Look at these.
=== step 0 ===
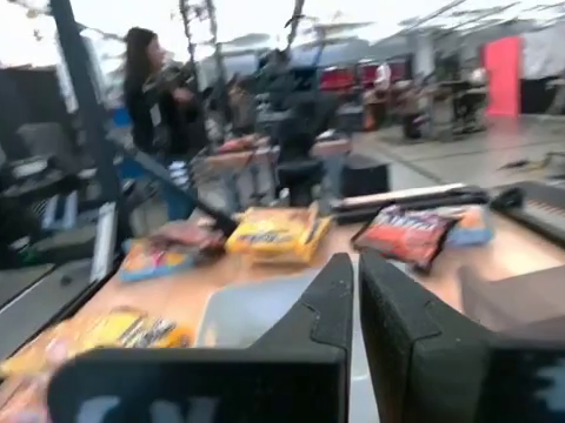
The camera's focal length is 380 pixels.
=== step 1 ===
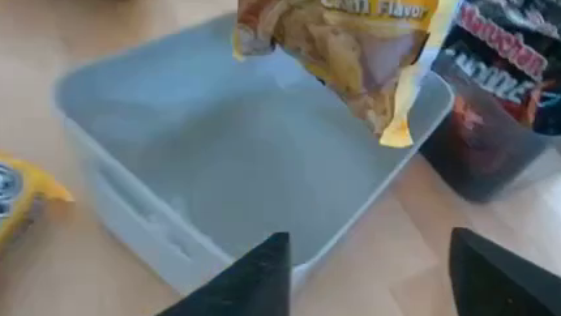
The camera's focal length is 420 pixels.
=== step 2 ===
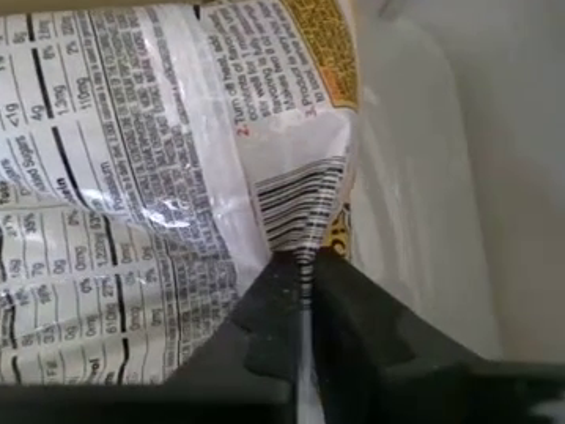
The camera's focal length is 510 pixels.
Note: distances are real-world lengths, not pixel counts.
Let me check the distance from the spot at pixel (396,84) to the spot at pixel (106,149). 0.09 m
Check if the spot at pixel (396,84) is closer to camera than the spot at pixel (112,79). no
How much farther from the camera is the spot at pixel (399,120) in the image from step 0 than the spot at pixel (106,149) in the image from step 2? 5.25 m
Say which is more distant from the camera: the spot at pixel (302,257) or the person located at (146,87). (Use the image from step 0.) the person located at (146,87)
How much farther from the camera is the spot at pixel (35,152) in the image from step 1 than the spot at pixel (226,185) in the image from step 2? 0.16 m
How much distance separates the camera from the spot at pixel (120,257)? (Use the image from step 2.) 0.11 m
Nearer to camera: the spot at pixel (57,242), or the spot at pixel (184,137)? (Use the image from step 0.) the spot at pixel (57,242)
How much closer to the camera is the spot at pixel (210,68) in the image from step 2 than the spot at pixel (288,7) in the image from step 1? 0.11 m
